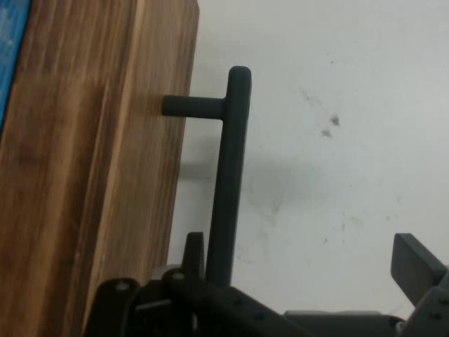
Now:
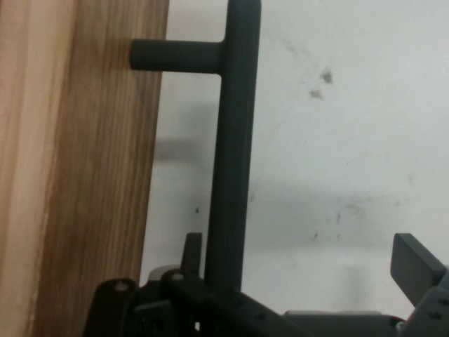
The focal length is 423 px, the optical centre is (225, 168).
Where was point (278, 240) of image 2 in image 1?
[297, 244]
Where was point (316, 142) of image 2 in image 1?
[326, 169]
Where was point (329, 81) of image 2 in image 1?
[337, 123]
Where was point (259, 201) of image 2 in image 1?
[283, 214]
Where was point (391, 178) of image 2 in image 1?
[384, 198]
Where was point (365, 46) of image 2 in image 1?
[365, 97]
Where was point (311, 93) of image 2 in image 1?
[323, 132]
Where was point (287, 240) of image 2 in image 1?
[304, 244]
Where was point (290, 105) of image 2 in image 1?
[306, 141]
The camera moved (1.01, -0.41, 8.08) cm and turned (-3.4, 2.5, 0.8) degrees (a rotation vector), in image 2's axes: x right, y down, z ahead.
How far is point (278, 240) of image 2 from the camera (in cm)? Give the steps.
Match in image 1: (297, 244)
Lens distortion: small
With the camera's turn undone = (297, 244) rotated by (3.4, -2.5, -0.8) degrees = (278, 217)
Disparity in y = 217 - 240 = -23 px
Pixels from centre = 217 - 168 = 49 px
Depth = (focal length * move down - pixels from centre * move ahead) / disparity = (423 * (-0.41) - 49 * 8.08) / (-23) = (-173.43 - 395.92) / (-23) = -569.35 / (-23) = 24.8 cm
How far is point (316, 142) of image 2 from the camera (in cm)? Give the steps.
Match in image 1: (326, 169)
Lens distortion: small
With the camera's turn undone = (326, 169) rotated by (3.4, -2.5, -0.8) degrees = (307, 143)
Disparity in x = 307 - 316 = -9 px, too small to triangulate
Estimated depth: about 25.1 cm
